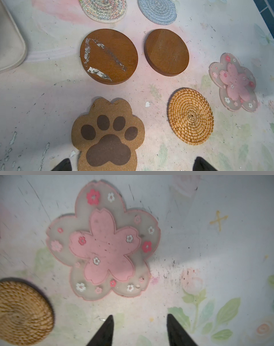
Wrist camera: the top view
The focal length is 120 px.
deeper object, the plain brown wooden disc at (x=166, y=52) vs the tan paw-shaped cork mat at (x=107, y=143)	the plain brown wooden disc
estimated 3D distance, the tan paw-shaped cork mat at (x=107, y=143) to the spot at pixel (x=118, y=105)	58 millimetres
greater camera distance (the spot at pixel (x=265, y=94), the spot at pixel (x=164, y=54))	the spot at pixel (x=265, y=94)
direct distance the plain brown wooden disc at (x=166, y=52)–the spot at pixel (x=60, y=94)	226 millimetres
